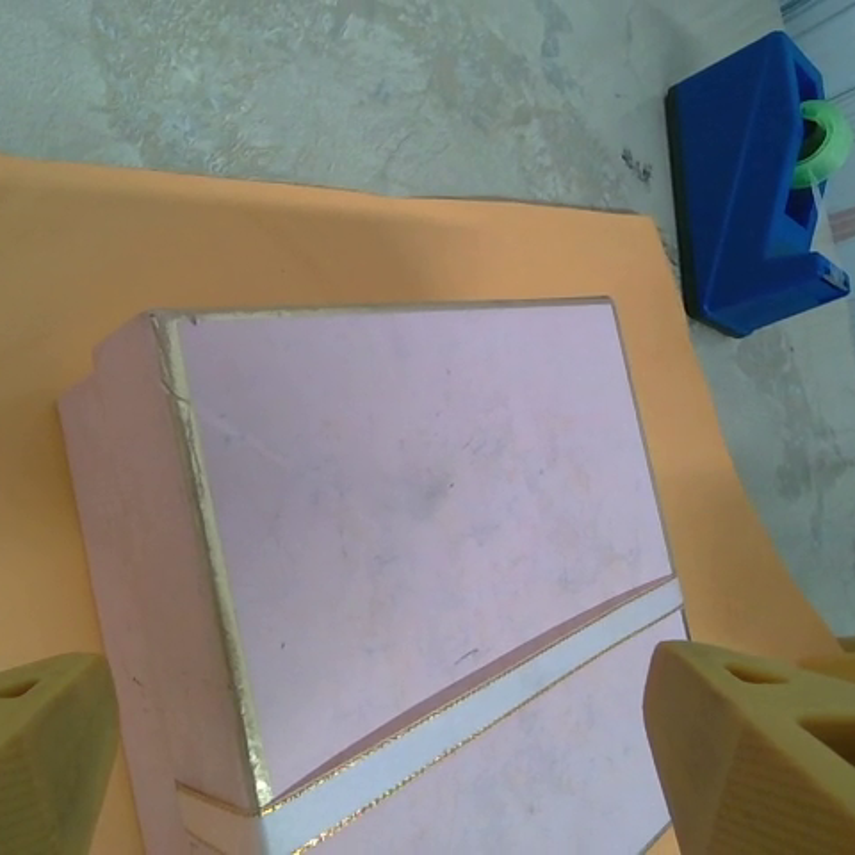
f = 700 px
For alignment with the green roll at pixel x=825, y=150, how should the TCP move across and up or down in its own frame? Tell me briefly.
Move the gripper 245 millimetres right and 41 millimetres up.
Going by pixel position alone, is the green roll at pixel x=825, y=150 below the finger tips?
No.
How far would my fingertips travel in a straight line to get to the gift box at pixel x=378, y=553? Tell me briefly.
Around 47 millimetres, I'd say.
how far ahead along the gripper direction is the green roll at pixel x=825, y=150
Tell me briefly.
The green roll at pixel x=825, y=150: 333 millimetres.
